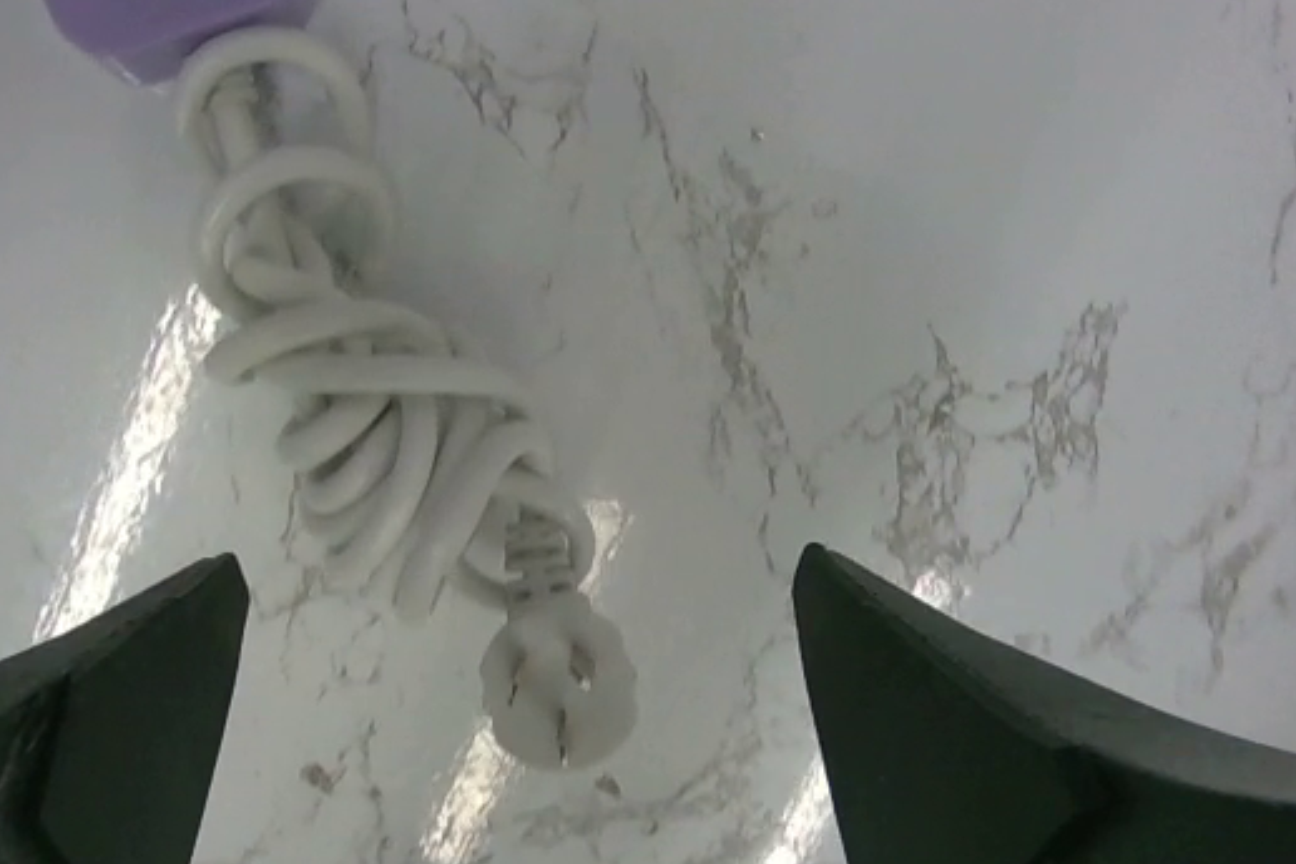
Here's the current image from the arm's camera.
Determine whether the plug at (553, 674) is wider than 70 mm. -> nope
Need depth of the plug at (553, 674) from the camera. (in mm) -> 202 mm
